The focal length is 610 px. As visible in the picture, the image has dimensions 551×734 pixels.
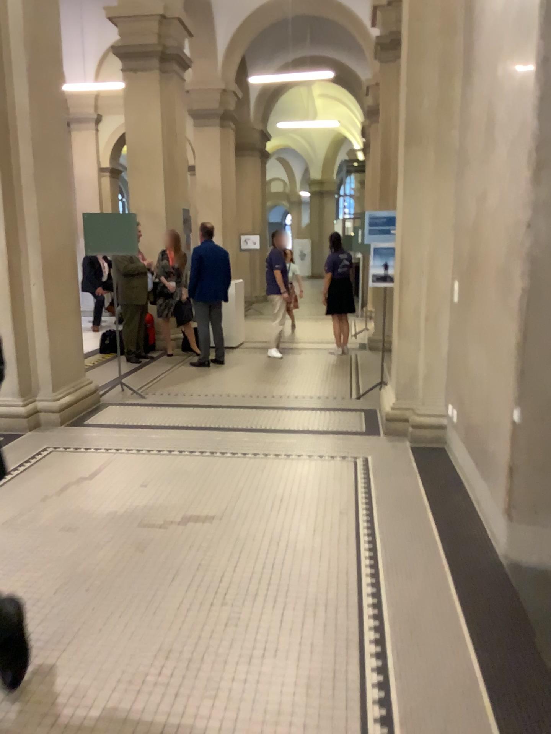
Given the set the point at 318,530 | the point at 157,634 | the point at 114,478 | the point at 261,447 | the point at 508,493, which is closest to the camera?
the point at 157,634

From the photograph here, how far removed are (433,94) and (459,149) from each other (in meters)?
0.61

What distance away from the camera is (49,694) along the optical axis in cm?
202

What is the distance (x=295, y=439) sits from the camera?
15.5ft

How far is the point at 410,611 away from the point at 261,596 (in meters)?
0.62

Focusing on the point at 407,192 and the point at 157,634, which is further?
the point at 407,192

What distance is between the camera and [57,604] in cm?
254

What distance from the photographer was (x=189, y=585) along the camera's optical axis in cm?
268

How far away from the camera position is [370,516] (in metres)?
3.34

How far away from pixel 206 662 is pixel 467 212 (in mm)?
3009

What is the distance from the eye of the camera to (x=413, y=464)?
4.12 m

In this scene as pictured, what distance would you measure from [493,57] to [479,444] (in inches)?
83.1

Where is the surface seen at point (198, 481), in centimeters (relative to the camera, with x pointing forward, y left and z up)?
(387, 49, -78)

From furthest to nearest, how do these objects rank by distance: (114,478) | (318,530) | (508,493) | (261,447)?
(261,447)
(114,478)
(318,530)
(508,493)

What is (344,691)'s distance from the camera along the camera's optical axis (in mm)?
2035

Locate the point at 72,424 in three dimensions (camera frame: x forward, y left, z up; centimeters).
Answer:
(490, 163, -53)

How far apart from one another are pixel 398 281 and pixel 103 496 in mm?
2741

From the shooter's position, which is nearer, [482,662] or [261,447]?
[482,662]

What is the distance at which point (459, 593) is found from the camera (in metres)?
2.61

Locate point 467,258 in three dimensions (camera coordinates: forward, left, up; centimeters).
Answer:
(393, -125, 65)

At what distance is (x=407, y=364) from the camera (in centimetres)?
480

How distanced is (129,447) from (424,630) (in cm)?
274
